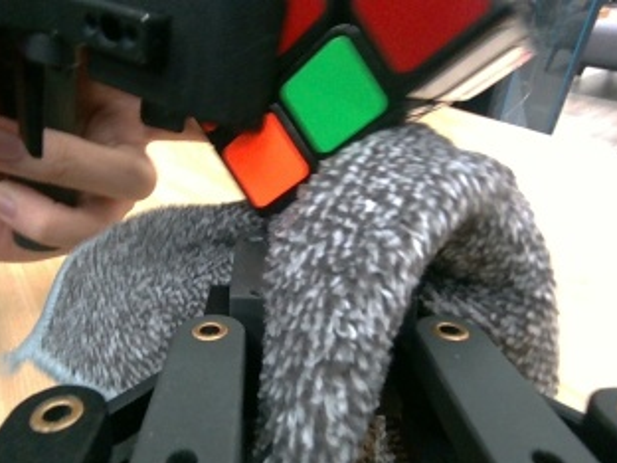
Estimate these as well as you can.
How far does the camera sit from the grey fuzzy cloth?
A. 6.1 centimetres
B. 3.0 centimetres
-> A
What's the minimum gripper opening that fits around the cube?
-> 1.6 centimetres
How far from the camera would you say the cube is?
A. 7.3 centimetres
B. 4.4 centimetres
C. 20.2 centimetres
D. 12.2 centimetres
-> A
